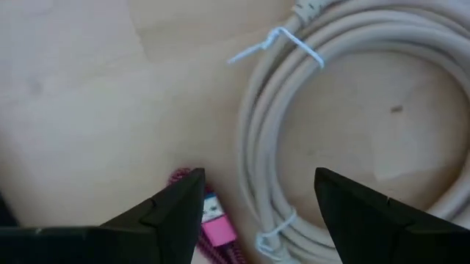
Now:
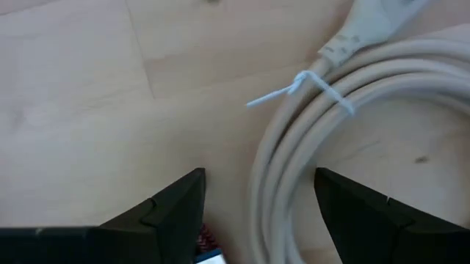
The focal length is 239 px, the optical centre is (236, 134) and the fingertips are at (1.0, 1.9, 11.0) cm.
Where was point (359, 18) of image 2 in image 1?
out of view
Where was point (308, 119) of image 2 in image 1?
[281, 71]
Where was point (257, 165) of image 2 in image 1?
[240, 122]
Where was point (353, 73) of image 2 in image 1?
[324, 28]
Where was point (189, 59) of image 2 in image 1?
[176, 26]
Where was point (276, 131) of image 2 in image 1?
[255, 84]
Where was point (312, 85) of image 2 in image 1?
[286, 41]
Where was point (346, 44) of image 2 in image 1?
[312, 0]
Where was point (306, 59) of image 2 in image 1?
[283, 18]
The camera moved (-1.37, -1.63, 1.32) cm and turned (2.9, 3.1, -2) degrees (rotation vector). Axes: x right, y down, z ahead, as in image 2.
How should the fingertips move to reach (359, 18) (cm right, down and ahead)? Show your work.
Same point in image 1: out of view, so can't triangulate
Depth by eye ≈ 9.1 cm
Right of the camera = (x − centre x) × depth ÷ focal length = (359 − 236) × 9.1 ÷ 239 = 4.7 cm
Down from the camera = (y − centre y) × depth ÷ focal length = (18 − 134) × 9.1 ÷ 239 = -4.4 cm
Offset = (right, down, depth) − fingertips = (4.7, -4.4, 9.1) − (1.0, 1.9, 11.0) = (3.7, -6.3, -1.9) cm
Would closing now pinch that exact spot? no
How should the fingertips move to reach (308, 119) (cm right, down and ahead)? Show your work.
Same point in image 1: (281, 71)
Lens distortion: small
Without the rotation = (281, 71) rotated by (-2.9, -3.1, 2) degrees = (269, 86)
Disparity in x = 269 − 308 = -39 px
Pixels from centre = 269 − 236 = 33 px
Depth = (focal length × move right − pixels from centre × move ahead) ÷ disparity = (239 × (-1.37) − 33 × 1.32) ÷ (-39) = (-327.43 − 43.56) ÷ (-39) = -370.99 ÷ (-39) = 9.5 cm
Right of the camera = (x − centre x) × depth ÷ focal length = (308 − 236) × 9.5 ÷ 239 = 2.9 cm
Down from the camera = (y − centre y) × depth ÷ focal length = (119 − 134) × 9.5 ÷ 239 = -0.6 cm
Offset = (right, down, depth) − fingertips = (2.9, -0.6, 9.5) − (1.0, 1.9, 11.0) = (1.9, -2.5, -1.5) cm
Would closing now pinch that exact spot? no
